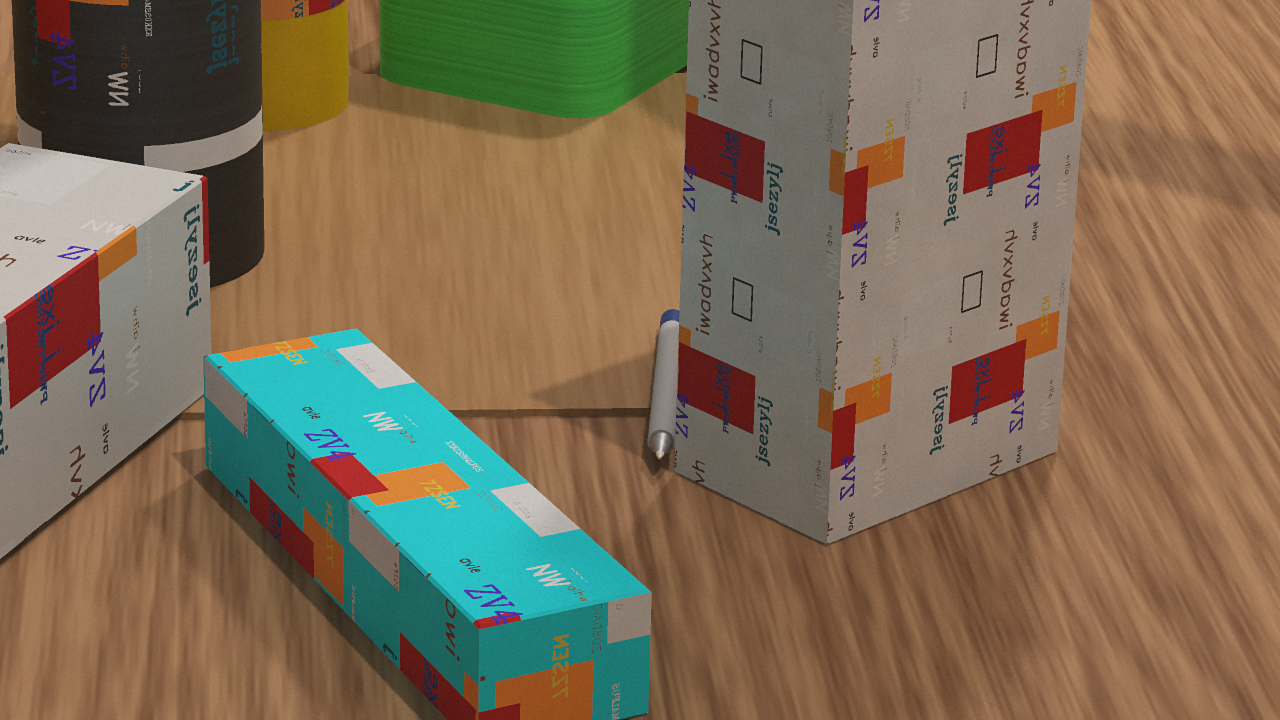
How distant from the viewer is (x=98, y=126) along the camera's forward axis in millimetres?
1153

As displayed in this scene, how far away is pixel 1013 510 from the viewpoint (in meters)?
1.056

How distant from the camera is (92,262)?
1028 mm

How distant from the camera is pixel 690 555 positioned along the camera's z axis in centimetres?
102.5

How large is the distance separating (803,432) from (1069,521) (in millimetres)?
82

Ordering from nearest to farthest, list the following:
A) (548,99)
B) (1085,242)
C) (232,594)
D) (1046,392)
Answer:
(232,594) < (1046,392) < (1085,242) < (548,99)

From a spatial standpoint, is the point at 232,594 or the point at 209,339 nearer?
the point at 232,594

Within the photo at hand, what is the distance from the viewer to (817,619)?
993 mm

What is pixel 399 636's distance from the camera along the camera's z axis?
0.957m

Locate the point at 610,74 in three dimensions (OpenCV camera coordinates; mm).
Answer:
(-10, -100, 1331)

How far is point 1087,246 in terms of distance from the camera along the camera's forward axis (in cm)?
123.8

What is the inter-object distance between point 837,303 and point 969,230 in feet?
0.166

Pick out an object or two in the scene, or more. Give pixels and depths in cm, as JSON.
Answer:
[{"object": "box", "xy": [426, 534], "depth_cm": 95.4}]

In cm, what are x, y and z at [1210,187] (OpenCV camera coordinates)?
(19.3, -5.8, 129.0)

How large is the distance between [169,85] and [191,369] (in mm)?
101

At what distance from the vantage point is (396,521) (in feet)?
3.151

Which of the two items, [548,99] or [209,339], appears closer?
[209,339]

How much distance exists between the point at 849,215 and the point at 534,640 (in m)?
0.153
